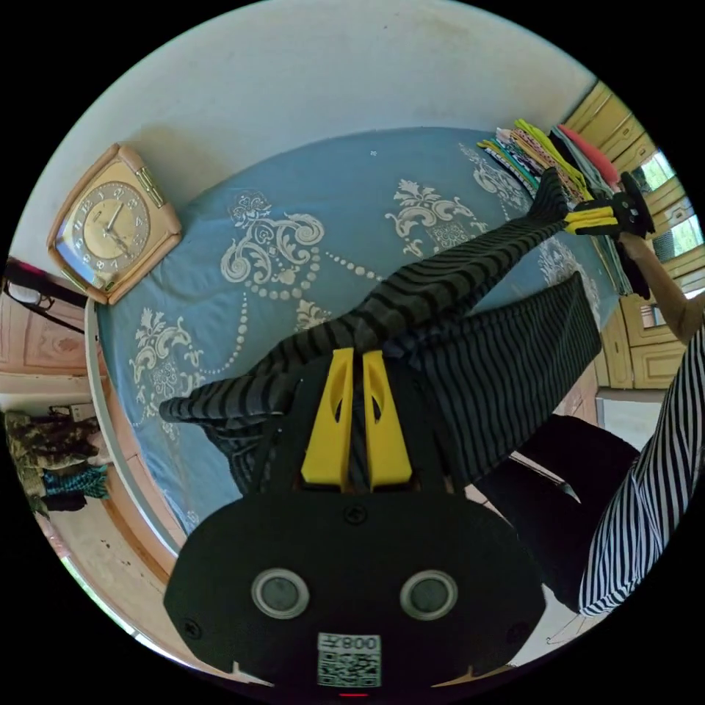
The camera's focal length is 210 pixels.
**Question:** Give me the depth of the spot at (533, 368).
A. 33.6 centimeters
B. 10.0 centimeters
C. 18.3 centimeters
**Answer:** A

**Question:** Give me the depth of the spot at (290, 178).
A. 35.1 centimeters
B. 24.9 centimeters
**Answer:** A

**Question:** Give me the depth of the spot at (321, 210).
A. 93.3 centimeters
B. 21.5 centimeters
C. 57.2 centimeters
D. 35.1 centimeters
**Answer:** D

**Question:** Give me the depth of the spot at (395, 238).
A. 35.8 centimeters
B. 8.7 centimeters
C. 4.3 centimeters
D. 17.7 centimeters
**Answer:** A

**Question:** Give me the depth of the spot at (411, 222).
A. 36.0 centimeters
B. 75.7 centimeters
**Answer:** A

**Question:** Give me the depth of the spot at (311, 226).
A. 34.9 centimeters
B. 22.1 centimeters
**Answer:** A

